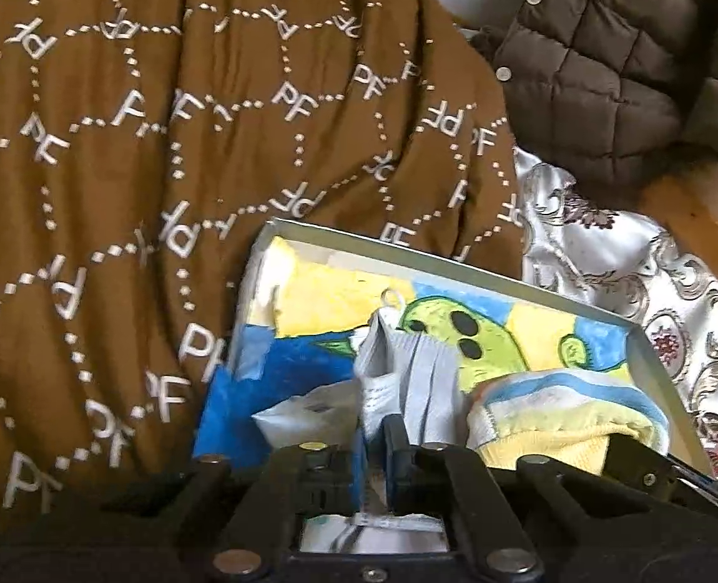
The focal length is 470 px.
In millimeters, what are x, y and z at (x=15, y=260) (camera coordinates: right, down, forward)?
(-155, -16, 169)

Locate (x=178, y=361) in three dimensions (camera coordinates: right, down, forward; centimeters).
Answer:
(-9.7, 3.7, 23.7)

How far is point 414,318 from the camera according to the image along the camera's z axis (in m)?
0.340

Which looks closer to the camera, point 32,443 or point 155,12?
point 32,443

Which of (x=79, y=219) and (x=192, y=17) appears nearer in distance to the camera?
(x=79, y=219)

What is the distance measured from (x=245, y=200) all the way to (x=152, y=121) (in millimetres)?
87

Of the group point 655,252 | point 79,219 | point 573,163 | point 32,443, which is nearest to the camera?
point 32,443

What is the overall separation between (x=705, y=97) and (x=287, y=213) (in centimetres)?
51.9

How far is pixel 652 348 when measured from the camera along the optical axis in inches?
14.99

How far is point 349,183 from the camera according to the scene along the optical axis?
0.355 m

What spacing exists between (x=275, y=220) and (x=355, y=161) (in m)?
0.080

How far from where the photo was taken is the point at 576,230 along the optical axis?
0.523 m

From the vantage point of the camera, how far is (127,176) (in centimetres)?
22.3

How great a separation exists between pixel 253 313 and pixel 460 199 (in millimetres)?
211

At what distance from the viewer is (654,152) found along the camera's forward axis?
0.524 m

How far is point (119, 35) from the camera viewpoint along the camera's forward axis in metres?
0.237

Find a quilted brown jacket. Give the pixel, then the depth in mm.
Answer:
(651, 41), 492 mm

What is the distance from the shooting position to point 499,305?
0.376 meters

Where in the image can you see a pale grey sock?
(411, 368)

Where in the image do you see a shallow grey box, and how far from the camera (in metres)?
(434,263), 0.356 metres
